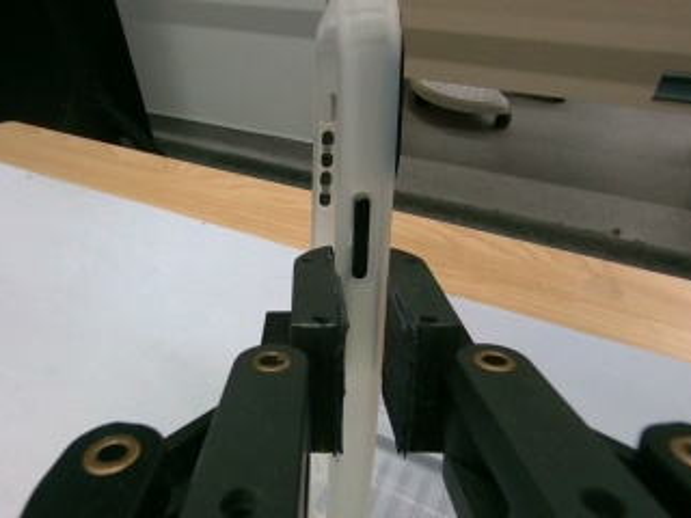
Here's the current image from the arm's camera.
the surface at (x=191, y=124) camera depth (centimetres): 167.9
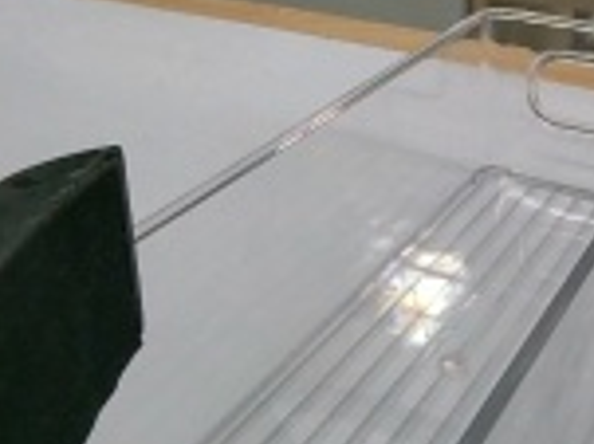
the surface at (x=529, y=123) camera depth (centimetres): 33.8
